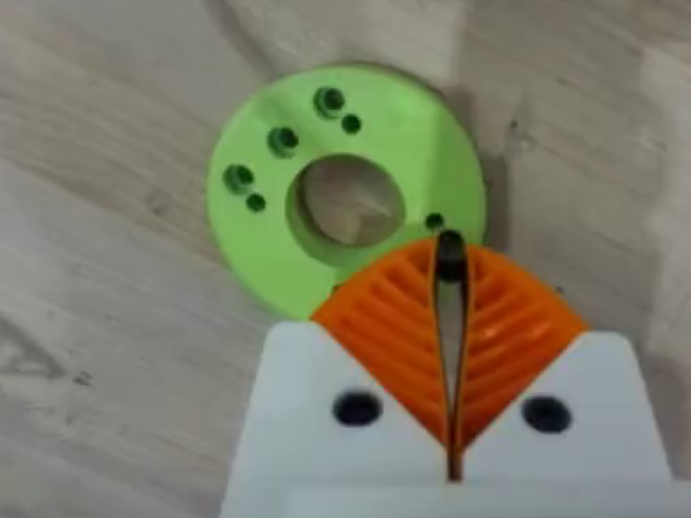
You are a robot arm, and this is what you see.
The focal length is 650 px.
Measured from the camera, the spot at (628, 322) is 0.227m away.
The straight-line distance between the spot at (425, 0) and the spot at (30, 441) is 0.234m.
Straight-line distance, the spot at (145, 147) to the spot at (522, 437): 0.178m.
